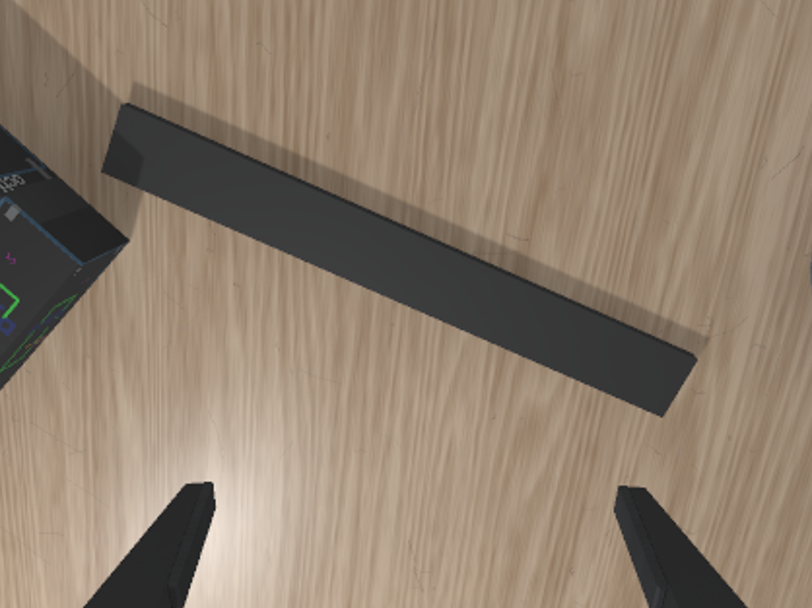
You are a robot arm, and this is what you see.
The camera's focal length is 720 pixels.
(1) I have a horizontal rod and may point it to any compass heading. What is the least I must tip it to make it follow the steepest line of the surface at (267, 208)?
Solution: 0 deg
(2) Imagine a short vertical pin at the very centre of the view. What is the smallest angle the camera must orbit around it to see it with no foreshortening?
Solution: 72 deg
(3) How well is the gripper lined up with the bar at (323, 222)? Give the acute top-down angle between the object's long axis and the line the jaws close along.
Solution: 22 deg
